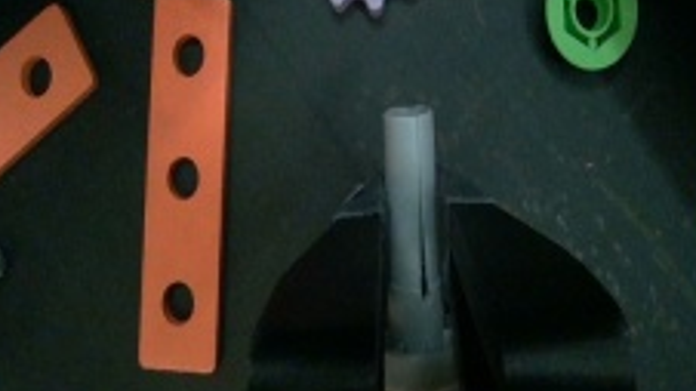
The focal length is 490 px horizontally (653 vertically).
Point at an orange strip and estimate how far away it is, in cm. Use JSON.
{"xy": [183, 238], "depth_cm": 18.8}
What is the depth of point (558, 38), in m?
0.18
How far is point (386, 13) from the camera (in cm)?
19.3
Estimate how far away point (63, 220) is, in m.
0.19
